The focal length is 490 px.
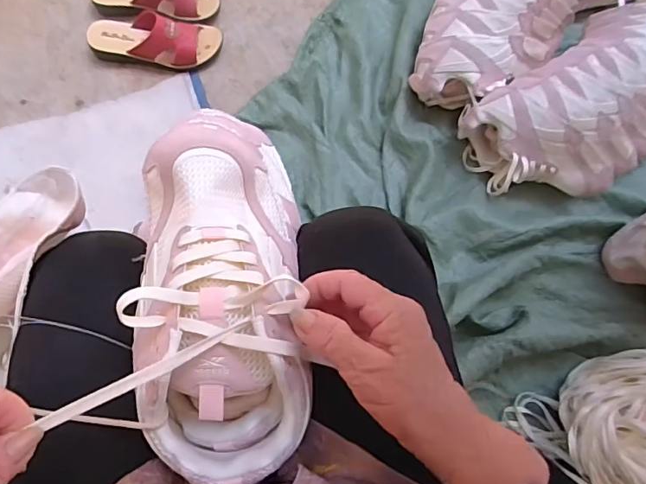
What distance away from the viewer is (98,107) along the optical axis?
802 millimetres

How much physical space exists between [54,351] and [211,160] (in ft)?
0.570

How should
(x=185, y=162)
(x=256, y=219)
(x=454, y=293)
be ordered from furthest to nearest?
(x=454, y=293), (x=256, y=219), (x=185, y=162)

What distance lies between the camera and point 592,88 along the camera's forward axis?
785mm

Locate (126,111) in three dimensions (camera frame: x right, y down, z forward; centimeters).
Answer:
(-33.8, -22.4, 80.6)

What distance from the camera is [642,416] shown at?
0.678m

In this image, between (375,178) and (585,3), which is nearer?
(375,178)

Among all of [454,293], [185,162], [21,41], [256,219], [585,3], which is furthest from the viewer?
[585,3]

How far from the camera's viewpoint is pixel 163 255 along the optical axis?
0.317 m

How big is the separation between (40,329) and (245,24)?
743 mm

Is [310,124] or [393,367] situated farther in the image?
[310,124]

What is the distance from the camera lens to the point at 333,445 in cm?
34.0

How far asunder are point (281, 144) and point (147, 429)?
0.568 m

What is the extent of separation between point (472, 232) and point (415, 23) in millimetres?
407

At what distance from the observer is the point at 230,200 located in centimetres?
33.7

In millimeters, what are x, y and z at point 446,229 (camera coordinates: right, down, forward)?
(192, -20, 803)

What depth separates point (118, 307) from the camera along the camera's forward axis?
0.267 meters

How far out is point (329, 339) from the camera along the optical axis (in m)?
0.268

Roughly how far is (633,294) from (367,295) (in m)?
0.796

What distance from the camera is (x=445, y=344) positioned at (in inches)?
15.68

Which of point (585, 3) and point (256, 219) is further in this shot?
point (585, 3)

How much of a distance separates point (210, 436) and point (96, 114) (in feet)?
2.144

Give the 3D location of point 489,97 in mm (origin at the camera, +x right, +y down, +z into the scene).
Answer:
(263, -233, 821)
